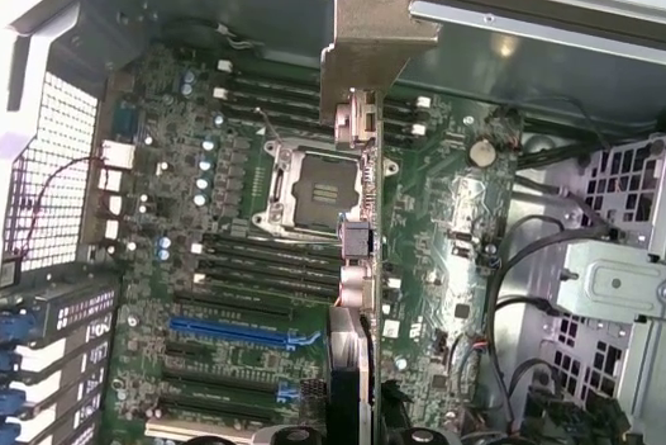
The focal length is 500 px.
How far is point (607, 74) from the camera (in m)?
0.274
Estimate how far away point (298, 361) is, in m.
0.389
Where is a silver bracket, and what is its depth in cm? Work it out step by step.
Position in the image: (612, 283)
Edges: (620, 322), (634, 247)
Apparent size = √((634 − 620)² + (322 − 247)²) = 76 px
Real size ≈ 4.8 cm
Distance = focal length × real size / apparent size = 500 × 4.8 / 76 = 31.6 cm
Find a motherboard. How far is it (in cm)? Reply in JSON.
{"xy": [234, 188], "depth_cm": 37.8}
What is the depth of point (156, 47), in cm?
37.1
